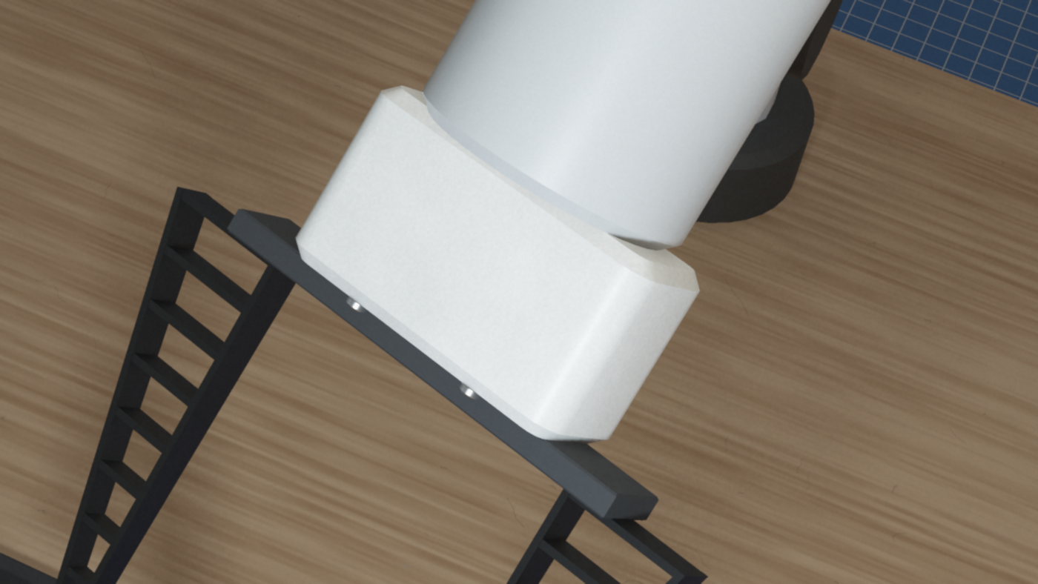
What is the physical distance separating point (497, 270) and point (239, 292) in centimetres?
7.8

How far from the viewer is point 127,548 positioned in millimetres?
641

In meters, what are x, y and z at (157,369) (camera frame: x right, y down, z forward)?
(-0.082, 0.018, 0.638)

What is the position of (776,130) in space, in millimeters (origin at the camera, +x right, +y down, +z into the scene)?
(94, -59, 1029)

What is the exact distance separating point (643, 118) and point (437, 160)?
5.1cm

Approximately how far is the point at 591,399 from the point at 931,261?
487mm

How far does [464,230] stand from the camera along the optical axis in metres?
0.59

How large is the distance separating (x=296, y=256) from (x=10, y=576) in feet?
0.90

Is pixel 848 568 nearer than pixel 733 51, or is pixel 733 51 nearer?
pixel 733 51

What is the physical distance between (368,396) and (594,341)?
384 mm

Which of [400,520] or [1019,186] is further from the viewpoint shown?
[1019,186]

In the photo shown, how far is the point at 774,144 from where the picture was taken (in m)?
1.02

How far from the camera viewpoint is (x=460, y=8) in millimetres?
1100

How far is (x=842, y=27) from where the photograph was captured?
2.53 m

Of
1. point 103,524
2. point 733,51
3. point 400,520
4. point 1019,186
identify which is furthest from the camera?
point 1019,186

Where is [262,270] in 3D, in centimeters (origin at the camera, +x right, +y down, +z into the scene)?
(-8.9, -0.8, 98.2)

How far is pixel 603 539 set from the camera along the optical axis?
924mm

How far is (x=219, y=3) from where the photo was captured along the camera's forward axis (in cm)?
107.7

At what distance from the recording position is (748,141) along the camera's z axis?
3.353 ft

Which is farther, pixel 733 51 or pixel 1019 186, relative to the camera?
pixel 1019 186

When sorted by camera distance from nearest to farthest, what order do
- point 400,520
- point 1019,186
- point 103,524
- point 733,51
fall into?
point 733,51, point 103,524, point 400,520, point 1019,186

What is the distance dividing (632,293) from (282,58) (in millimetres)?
510

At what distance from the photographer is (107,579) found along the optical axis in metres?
0.64
